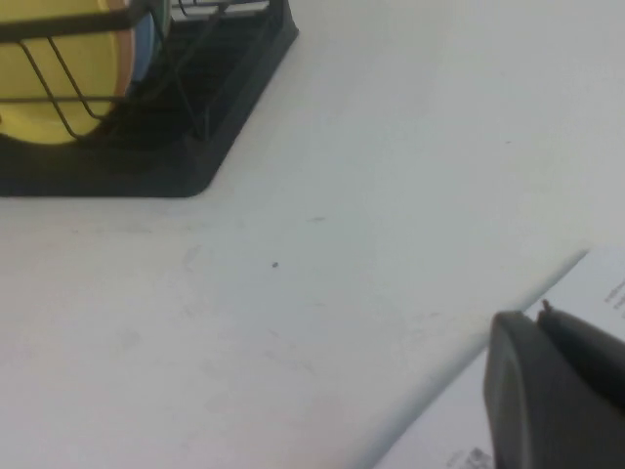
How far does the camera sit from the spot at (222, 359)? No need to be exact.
30 cm

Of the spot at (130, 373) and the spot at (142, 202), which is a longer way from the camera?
the spot at (142, 202)

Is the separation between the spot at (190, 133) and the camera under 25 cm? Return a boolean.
false

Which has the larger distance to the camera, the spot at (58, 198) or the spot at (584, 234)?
the spot at (58, 198)

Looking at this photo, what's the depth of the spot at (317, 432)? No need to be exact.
26 cm

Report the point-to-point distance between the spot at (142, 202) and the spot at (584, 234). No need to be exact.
29 cm

